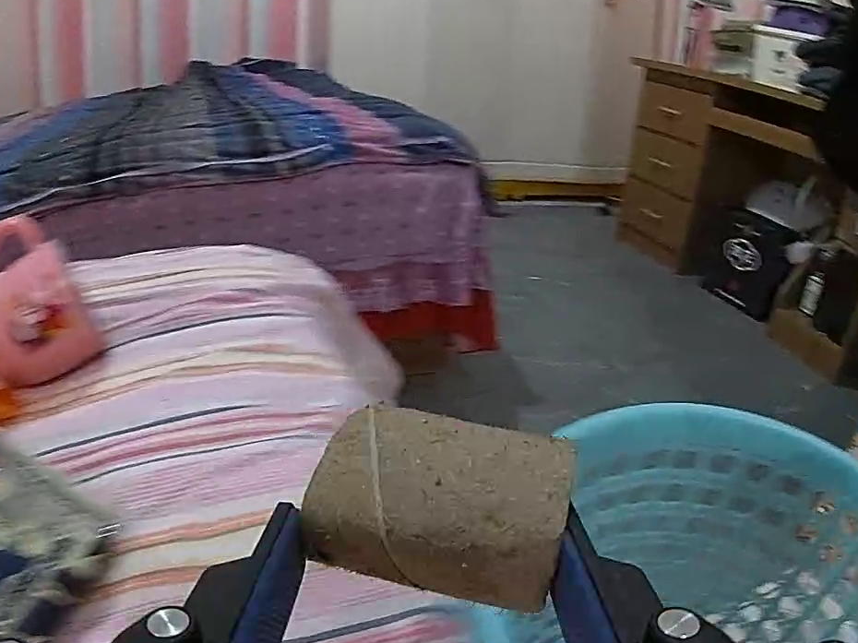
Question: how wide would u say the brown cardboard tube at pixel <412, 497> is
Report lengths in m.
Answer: 0.037

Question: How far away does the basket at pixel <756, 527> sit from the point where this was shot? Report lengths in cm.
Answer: 29.5

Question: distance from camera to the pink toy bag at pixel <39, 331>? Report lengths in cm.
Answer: 26.6

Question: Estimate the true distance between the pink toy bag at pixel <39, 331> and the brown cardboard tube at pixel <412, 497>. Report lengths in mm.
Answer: 265

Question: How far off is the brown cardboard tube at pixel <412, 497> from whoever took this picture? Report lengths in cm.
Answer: 11.3

